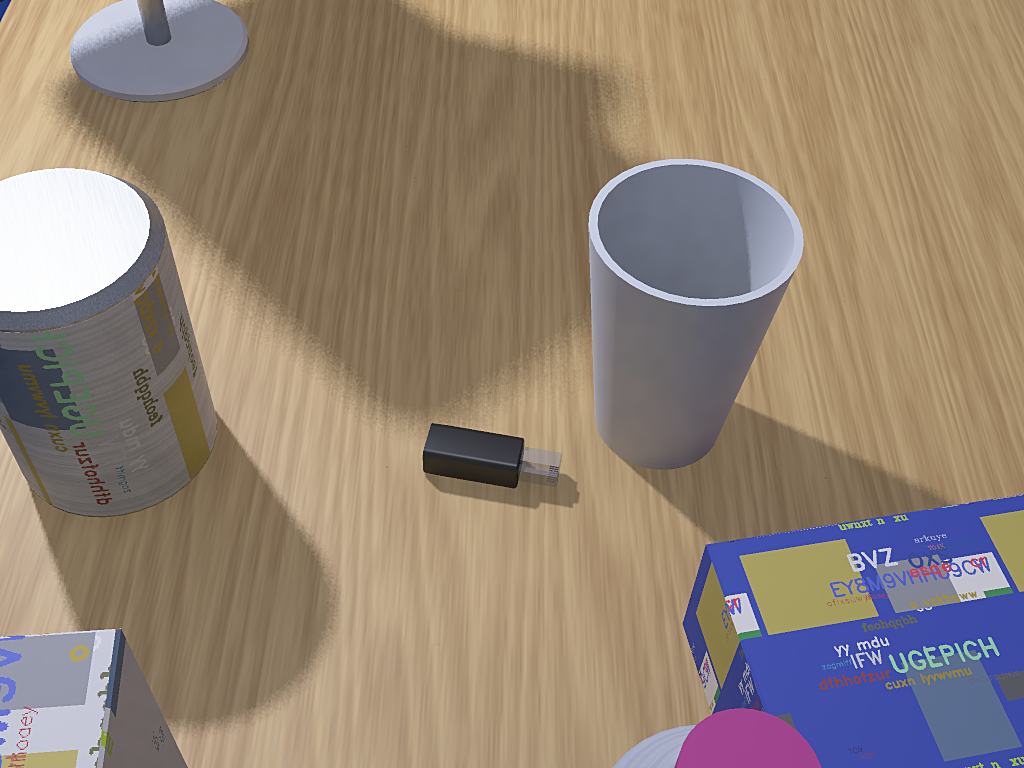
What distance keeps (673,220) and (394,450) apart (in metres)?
0.139

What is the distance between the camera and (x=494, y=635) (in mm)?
407

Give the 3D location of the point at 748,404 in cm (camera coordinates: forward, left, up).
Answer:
(47.7, -9.7, -0.8)

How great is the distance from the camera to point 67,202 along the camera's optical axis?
0.381m

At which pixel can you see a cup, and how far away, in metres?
(670, 340), 0.385 metres

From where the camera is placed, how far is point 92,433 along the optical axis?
0.391 metres

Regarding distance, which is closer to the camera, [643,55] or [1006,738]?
[1006,738]

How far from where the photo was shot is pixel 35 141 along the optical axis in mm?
569

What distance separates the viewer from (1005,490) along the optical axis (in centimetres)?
45.3

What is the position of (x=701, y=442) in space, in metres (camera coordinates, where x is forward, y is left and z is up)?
(0.444, -0.072, -0.022)

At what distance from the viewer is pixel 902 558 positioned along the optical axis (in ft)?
1.209

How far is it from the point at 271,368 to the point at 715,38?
0.323 meters

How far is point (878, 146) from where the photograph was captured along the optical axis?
1.922 ft

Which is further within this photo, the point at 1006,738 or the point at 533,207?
the point at 533,207

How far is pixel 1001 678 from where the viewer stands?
343 mm

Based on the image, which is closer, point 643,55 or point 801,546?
point 801,546

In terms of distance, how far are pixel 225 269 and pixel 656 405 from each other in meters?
0.213

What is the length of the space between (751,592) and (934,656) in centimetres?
5.6
